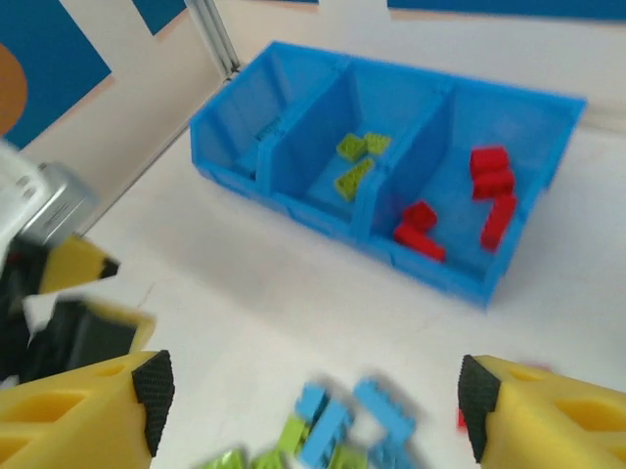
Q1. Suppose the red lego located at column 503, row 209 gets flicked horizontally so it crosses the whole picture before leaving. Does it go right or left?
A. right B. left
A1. B. left

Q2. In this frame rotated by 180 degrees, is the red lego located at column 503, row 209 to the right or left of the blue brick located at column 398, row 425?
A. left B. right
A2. A. left

